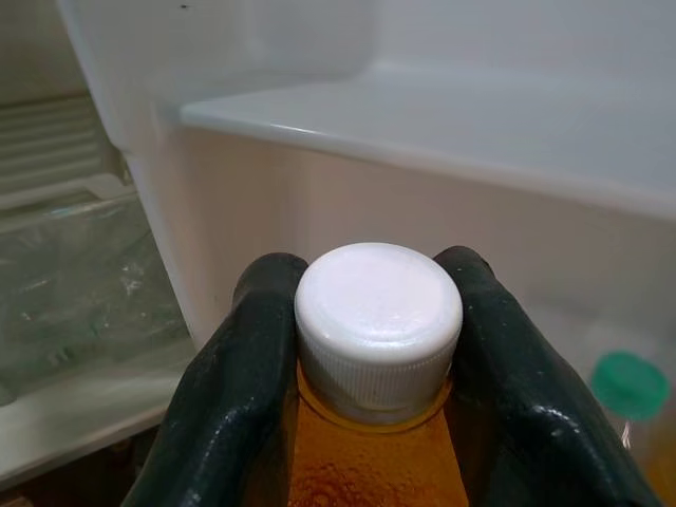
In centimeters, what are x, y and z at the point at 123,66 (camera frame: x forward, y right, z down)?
(15.8, -7.9, -6.7)

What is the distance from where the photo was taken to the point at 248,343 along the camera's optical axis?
6.1cm

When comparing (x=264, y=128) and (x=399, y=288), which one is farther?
(x=264, y=128)

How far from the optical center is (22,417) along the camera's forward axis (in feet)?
1.561

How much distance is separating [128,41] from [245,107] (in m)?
0.046

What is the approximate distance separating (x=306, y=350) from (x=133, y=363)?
53.1 centimetres

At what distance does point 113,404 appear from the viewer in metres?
0.485

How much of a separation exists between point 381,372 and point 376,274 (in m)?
0.017

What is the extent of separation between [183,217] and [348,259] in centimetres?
14.9

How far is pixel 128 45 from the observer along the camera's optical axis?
15.6 centimetres

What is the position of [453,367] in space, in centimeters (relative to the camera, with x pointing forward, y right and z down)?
(7.3, 1.9, 2.0)

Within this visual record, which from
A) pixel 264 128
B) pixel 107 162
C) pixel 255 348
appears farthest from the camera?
pixel 107 162

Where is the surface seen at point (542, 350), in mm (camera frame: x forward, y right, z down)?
(61, 29, 15)

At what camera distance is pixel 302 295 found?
0.230 feet

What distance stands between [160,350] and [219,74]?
1.446ft

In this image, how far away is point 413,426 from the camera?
0.235ft

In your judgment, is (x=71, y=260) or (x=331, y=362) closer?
(x=331, y=362)

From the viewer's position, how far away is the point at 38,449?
0.451m

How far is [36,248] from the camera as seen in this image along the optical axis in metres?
0.409

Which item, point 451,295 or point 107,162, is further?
point 107,162

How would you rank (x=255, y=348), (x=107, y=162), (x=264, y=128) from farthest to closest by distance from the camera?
1. (x=107, y=162)
2. (x=264, y=128)
3. (x=255, y=348)

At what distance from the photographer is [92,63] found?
153 mm

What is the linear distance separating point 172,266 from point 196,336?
5.6cm
